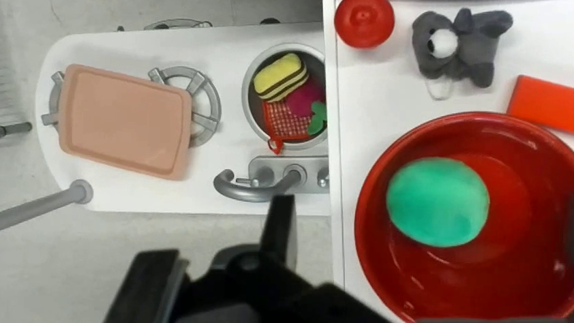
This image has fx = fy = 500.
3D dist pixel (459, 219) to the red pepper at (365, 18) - 0.145 metres
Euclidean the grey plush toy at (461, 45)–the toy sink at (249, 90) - 0.503 metres
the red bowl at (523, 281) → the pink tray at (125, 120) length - 0.669 metres
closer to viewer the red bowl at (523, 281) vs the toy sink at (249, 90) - the red bowl
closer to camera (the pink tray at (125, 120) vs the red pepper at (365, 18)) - the red pepper
